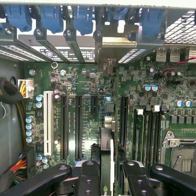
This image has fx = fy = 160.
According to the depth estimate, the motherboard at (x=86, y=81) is 220 mm from the camera.
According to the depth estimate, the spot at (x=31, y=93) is 210 mm from the camera.
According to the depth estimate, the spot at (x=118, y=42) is 111 mm from the camera.
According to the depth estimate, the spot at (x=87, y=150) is 227 mm from the camera.
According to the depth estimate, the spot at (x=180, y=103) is 216 mm from the camera.
